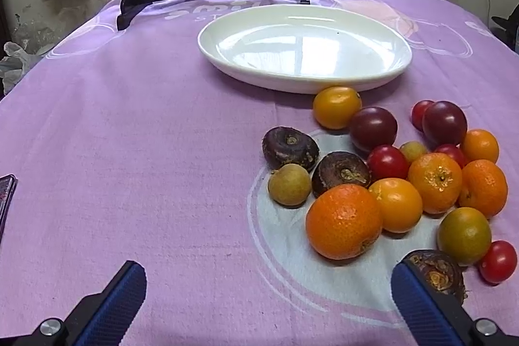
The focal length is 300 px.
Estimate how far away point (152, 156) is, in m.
0.237
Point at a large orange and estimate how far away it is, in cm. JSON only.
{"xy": [343, 222], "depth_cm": 15.4}
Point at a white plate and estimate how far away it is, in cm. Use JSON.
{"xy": [304, 49], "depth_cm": 35.8}
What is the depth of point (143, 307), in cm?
15.7
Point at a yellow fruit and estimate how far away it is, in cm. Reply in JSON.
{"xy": [336, 107], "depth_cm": 23.5}
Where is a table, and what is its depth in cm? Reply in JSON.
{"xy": [126, 162], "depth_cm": 23.3}
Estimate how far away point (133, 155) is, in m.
0.238
